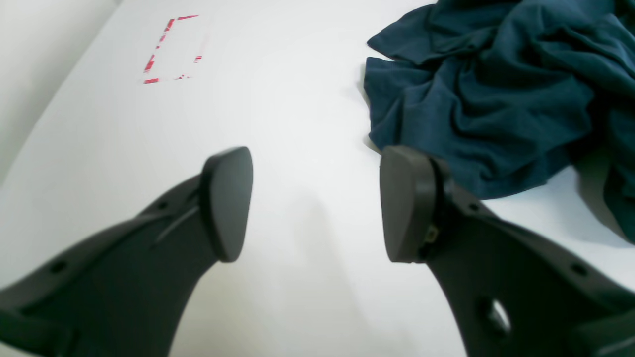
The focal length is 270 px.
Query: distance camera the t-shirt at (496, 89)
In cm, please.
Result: It's about 19.4 centimeters away.
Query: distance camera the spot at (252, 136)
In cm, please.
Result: It's about 26.4 centimeters away.
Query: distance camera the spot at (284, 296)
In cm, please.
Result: It's about 18.3 centimeters away.
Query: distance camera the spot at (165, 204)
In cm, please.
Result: It's about 7.9 centimeters away.
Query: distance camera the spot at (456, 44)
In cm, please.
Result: It's about 22.4 centimeters away.
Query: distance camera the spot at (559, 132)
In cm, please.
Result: It's about 17.1 centimeters away.
